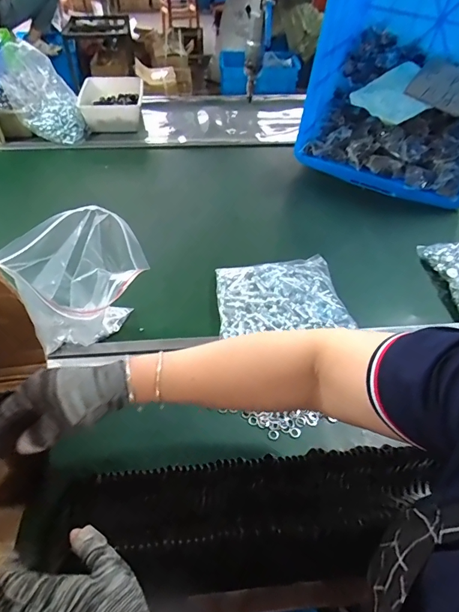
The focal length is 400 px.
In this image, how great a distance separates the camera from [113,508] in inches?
16.05

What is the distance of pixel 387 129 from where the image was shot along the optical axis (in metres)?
0.875

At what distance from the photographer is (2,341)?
0.505 meters

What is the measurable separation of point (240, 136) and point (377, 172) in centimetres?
40.8

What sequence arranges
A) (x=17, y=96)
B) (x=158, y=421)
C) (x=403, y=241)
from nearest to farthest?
1. (x=158, y=421)
2. (x=403, y=241)
3. (x=17, y=96)

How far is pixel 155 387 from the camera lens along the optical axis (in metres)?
0.398

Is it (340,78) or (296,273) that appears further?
(340,78)

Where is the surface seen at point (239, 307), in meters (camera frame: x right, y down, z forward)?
(0.014, 0.002, 0.614)

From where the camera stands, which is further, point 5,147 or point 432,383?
point 5,147

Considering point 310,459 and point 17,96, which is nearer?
point 310,459

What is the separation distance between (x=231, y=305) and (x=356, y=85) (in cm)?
69.1

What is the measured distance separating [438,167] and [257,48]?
470mm

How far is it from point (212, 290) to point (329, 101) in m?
0.583

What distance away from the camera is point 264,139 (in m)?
1.059

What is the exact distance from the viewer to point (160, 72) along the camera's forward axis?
2.484 meters

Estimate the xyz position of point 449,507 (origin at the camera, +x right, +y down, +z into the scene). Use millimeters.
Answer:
(152, 139, 286)

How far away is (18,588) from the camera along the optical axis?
0.334 metres

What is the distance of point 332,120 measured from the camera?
3.042 feet

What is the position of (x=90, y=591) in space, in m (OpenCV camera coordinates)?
(-0.116, 0.238, 0.338)

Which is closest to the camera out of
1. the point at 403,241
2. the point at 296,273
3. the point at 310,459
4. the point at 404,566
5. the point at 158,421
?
the point at 404,566

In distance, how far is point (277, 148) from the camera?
96.8cm

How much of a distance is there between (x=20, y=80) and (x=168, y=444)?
0.990m

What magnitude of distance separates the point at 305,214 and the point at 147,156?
42.4cm
